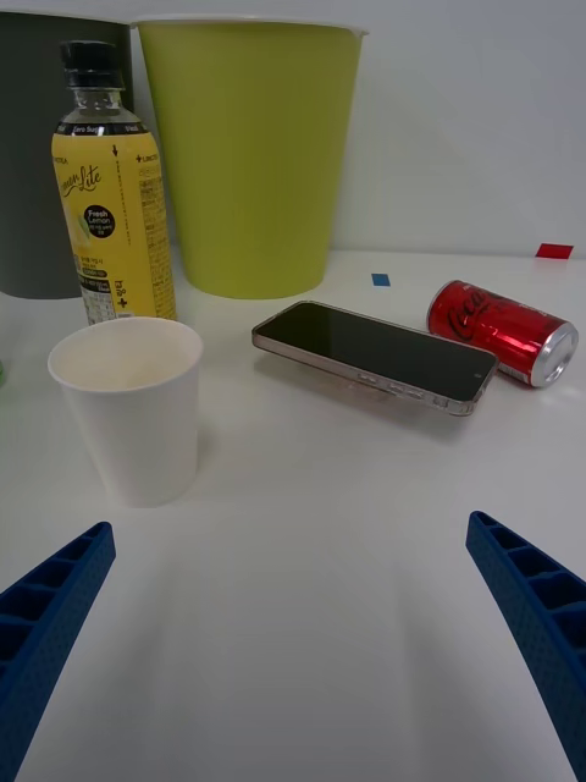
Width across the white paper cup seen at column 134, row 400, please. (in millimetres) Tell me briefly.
Close to 59 millimeters.
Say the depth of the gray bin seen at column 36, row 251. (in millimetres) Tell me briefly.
Estimated at 440 millimeters.
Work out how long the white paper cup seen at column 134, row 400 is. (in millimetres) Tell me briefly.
It's 99 millimeters long.
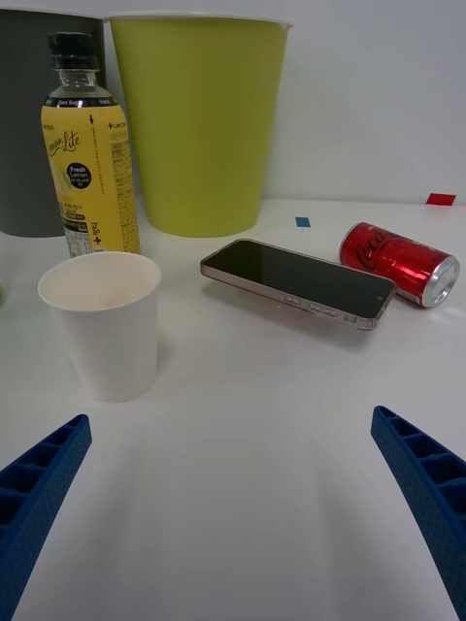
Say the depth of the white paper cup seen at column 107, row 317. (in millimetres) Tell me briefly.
Estimated at 205 millimeters.
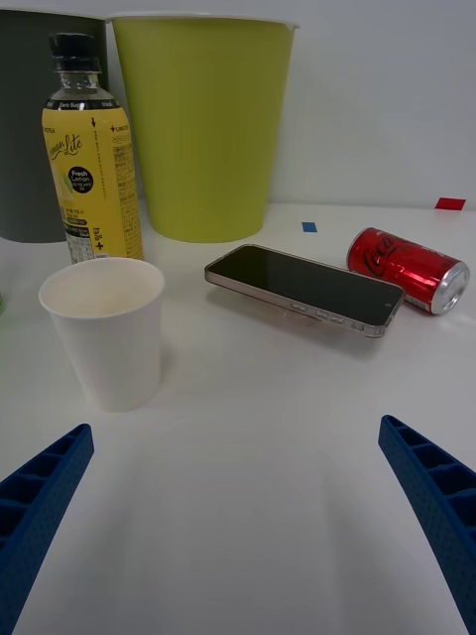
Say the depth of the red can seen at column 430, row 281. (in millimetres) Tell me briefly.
Estimated at 343 millimeters.
